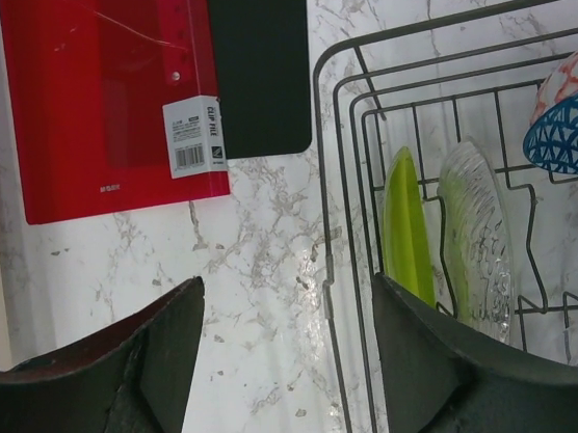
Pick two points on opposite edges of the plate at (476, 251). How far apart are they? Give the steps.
Real span ~ 3.6 cm
Edge pixels: (445, 244), (508, 239)
Apparent span = sqrt((508 - 445)**2 + (244 - 239)**2) = 63 px
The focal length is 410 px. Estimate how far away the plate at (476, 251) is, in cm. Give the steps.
Distance from the camera = focal length * real span / apparent span = 410 * 3.6 / 63 = 23.4 cm
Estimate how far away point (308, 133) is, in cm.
36.4
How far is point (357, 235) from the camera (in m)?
0.358
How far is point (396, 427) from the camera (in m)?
0.115
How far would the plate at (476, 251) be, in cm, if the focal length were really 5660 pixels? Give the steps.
Distance from the camera = focal length * real span / apparent span = 5660 * 3.6 / 63 = 323.4 cm
